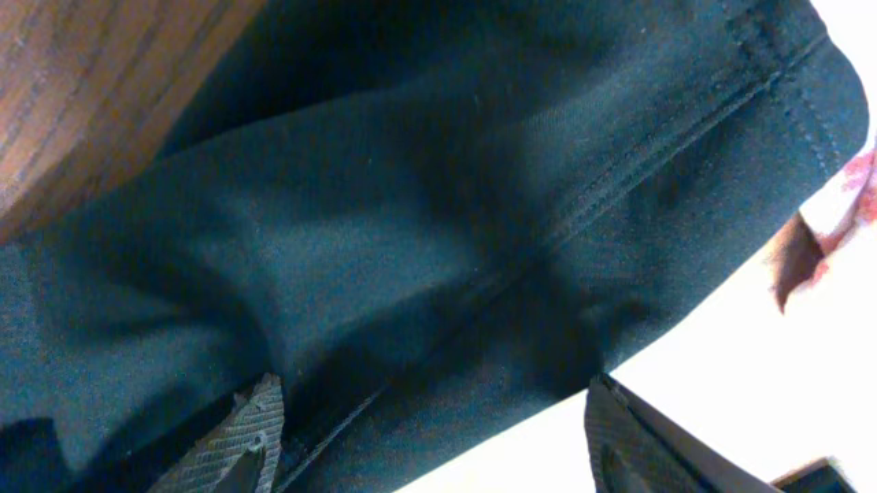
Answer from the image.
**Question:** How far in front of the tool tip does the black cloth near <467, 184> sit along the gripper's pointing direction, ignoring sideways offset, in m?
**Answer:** It's 0.019 meters.

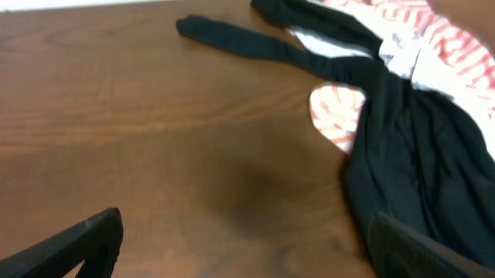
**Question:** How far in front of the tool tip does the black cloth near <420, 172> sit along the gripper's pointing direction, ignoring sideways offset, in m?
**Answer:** It's 0.203 meters.

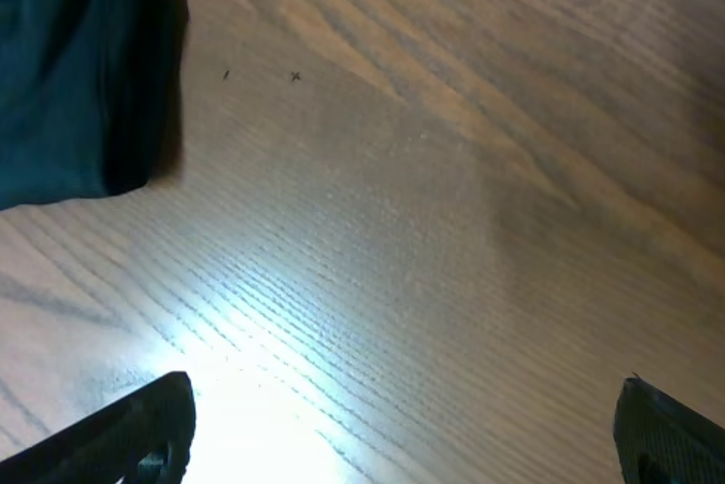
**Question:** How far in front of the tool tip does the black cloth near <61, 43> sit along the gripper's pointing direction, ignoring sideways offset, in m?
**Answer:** It's 0.196 meters.

